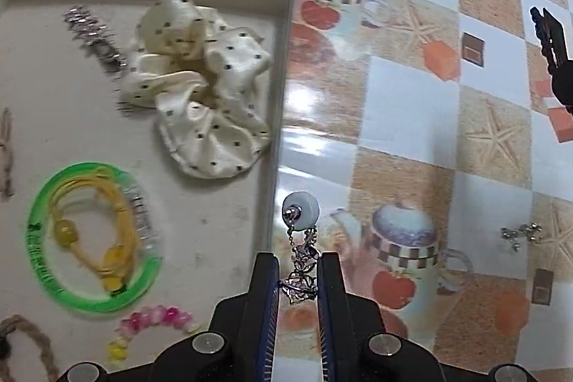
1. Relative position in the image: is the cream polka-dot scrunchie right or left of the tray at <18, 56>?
Right
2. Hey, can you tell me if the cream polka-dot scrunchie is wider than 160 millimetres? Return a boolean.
False
